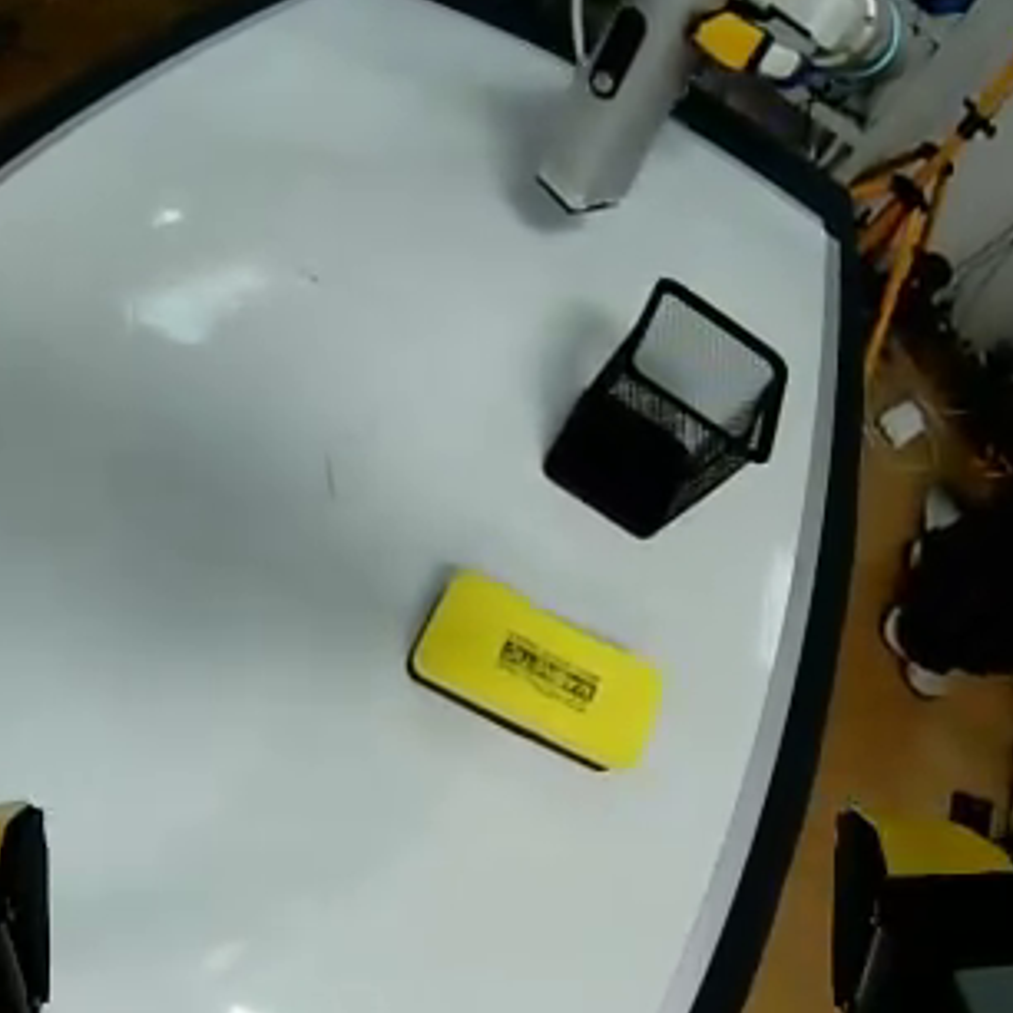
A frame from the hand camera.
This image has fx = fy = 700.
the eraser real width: 5 centimetres
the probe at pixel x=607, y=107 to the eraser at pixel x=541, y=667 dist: 29 centimetres
